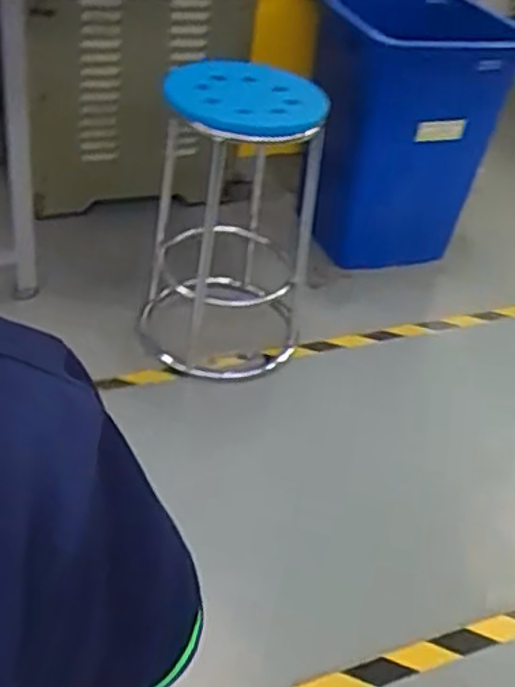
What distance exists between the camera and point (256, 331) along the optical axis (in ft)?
6.314

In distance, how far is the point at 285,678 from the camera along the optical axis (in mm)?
1221

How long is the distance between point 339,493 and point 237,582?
290 millimetres

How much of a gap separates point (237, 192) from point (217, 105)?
108.7 centimetres

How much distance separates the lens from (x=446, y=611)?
1348mm

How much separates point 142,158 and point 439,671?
4.940 feet

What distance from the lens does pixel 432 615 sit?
1342mm

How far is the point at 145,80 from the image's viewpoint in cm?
199.9

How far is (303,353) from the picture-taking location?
1.863m

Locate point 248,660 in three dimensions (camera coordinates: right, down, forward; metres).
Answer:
(-0.013, 0.495, 1.233)

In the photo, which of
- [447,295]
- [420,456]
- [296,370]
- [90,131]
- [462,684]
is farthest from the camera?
[447,295]

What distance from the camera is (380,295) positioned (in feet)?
7.319

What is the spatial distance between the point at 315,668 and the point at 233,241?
1052 mm

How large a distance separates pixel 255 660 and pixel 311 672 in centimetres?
9.0

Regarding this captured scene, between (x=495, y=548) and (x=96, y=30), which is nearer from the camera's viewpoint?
(x=495, y=548)

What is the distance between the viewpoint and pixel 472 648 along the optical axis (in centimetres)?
130.2

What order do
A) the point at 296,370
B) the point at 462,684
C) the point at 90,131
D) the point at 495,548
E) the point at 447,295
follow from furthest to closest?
the point at 447,295
the point at 90,131
the point at 296,370
the point at 495,548
the point at 462,684

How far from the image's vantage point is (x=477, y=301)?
220.3cm

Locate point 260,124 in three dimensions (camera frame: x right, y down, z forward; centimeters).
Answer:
(0.7, -41.4, 142.6)

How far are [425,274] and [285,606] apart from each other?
1.206 meters

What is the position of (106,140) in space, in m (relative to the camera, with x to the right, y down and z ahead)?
(-0.409, -0.553, 2.062)

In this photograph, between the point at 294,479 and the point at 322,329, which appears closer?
the point at 294,479

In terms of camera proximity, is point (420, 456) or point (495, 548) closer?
point (495, 548)
